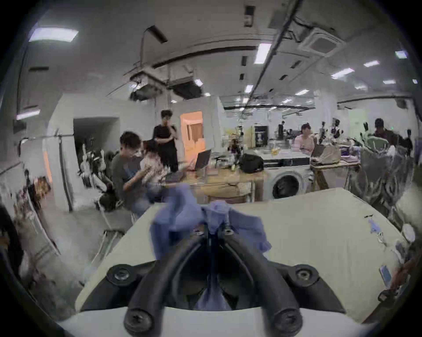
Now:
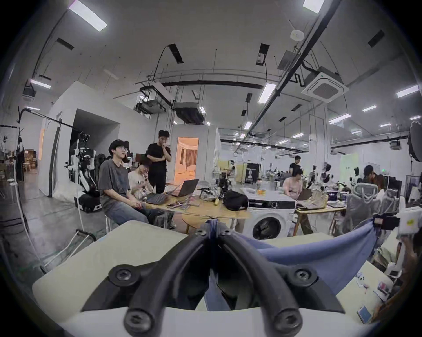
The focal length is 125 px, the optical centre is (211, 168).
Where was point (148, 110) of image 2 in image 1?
[144, 96]
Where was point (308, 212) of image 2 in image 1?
[323, 167]
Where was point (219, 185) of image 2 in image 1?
[232, 152]
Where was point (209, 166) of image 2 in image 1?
[217, 136]
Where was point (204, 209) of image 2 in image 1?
[222, 177]
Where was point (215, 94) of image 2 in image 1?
[208, 64]
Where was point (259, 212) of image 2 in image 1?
[276, 171]
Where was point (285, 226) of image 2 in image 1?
[302, 182]
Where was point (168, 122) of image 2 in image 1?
[167, 102]
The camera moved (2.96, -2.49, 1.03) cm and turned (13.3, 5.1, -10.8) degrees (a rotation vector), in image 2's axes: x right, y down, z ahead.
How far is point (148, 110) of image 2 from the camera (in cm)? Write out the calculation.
In image 1: (144, 96)
Lens distortion: too large to triangulate
Depth by eye ~ 494.7 cm
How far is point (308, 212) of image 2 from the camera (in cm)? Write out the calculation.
In image 1: (323, 167)
Lens distortion: too large to triangulate
Depth by eye ~ 110.2 cm
